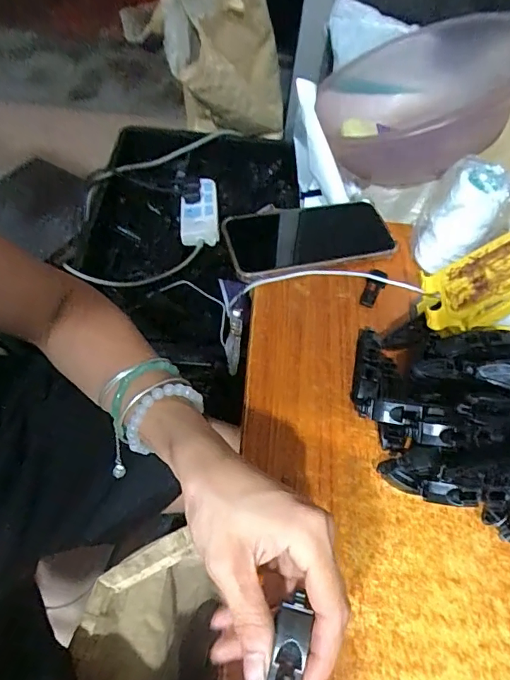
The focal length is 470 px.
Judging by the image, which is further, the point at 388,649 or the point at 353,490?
the point at 353,490

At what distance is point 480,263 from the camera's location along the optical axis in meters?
0.396

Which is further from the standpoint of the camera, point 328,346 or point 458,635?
point 328,346

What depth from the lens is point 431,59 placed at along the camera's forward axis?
3.013 feet

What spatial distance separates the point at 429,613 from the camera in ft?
1.012

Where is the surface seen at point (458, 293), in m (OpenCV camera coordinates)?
(0.176, -0.040, 0.405)

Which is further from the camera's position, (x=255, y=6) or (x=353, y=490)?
(x=255, y=6)

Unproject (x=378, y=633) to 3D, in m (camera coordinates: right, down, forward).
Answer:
(0.079, 0.188, 0.300)

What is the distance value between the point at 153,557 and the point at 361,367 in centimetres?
30.6

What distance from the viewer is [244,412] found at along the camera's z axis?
1.254ft

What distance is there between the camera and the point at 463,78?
0.934 meters

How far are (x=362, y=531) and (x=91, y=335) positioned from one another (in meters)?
0.239

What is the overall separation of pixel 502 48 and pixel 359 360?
0.785 m

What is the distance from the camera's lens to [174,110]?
163.5 cm

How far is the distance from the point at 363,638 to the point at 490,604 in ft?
0.302

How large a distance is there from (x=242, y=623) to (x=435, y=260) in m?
0.374

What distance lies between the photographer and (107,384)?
327 mm

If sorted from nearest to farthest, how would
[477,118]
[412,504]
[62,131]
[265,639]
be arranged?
[265,639], [412,504], [477,118], [62,131]

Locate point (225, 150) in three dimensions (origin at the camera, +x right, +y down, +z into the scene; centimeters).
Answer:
(-6.8, -43.6, 108.2)

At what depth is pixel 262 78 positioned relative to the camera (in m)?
1.089

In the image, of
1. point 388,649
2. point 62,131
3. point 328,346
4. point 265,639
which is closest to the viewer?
point 265,639

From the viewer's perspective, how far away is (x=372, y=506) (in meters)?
0.345

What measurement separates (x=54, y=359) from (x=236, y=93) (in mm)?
813
